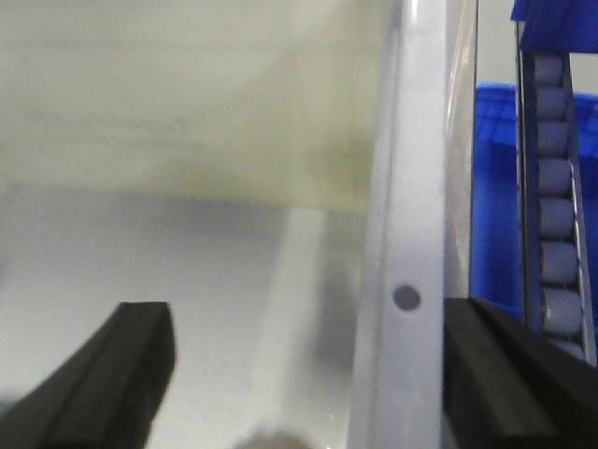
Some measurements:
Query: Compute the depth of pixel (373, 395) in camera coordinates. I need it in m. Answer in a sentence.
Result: I'd say 0.087 m.
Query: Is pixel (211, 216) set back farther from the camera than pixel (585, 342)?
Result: yes
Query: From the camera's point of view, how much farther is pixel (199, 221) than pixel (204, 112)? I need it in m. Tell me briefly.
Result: 0.099 m, approximately.
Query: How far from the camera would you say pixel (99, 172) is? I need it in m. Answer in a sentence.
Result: It's about 0.362 m away.
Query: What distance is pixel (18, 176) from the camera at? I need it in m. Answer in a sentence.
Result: The camera is 0.389 m from pixel (18, 176).
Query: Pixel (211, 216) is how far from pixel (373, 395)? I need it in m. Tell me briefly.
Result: 0.299 m or so.
